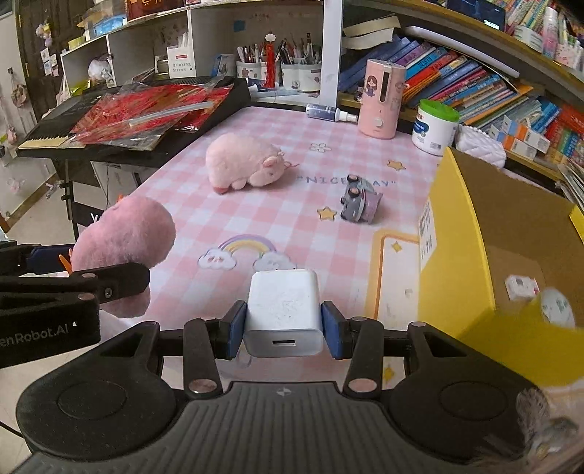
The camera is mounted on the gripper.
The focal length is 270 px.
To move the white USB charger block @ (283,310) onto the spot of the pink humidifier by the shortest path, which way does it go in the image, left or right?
right

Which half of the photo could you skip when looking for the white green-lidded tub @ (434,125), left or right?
left

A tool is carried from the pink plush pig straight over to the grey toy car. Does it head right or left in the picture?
right

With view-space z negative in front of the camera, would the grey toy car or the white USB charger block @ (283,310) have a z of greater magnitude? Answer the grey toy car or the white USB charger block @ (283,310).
the grey toy car

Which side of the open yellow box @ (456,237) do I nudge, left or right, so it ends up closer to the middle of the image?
right

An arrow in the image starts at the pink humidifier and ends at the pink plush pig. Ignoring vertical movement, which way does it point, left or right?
left

